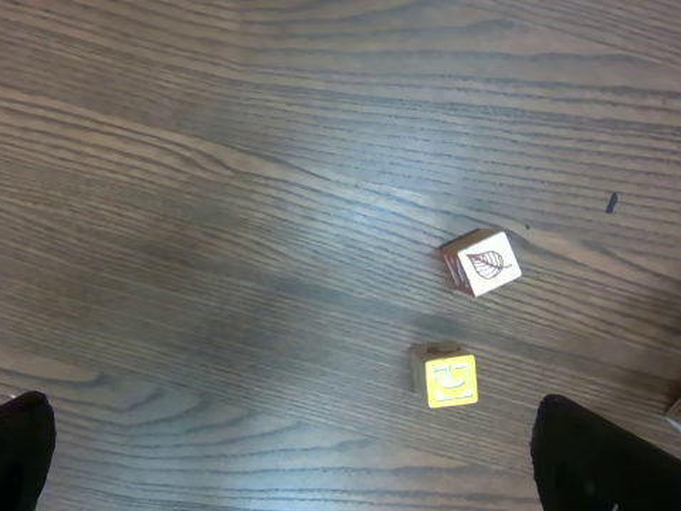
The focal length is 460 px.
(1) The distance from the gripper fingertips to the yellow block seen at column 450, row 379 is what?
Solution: ~20.3 cm
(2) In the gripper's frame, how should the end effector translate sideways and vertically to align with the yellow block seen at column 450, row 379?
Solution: right by 9.6 cm / down by 11.1 cm
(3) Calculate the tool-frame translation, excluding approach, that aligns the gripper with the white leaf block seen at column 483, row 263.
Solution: right by 11.4 cm / down by 4.9 cm
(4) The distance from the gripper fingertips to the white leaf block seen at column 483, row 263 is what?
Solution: ~20.9 cm
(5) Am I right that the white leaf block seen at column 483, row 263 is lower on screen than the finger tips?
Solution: no
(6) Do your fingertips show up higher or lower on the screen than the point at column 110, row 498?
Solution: higher
